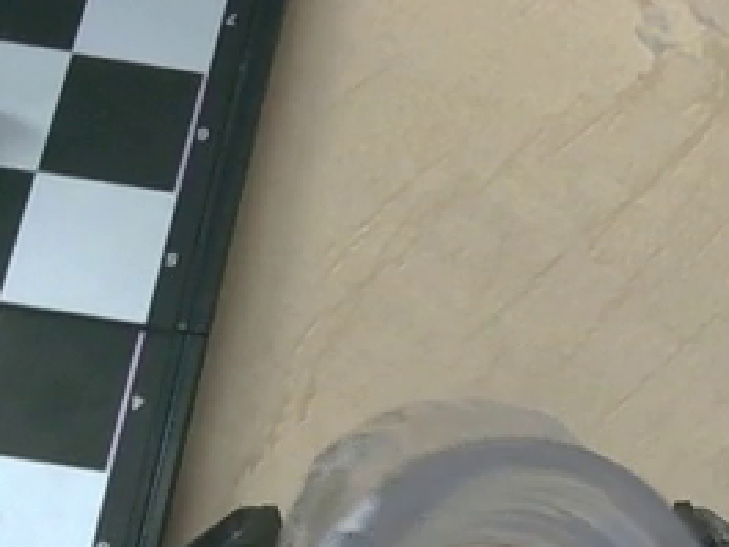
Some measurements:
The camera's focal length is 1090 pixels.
point x=361, y=42 distance from viewpoint: 32.4 centimeters.
depth reading for point x=339, y=262: 29.7 centimeters.
distance from camera to point x=248, y=86: 29.5 centimeters.
point x=543, y=141 depth estimate: 30.9 centimeters.
lens-to-point x=590, y=75 distance: 31.8 centimeters.
farthest of point x=576, y=476 and point x=513, y=215: Point x=513, y=215.
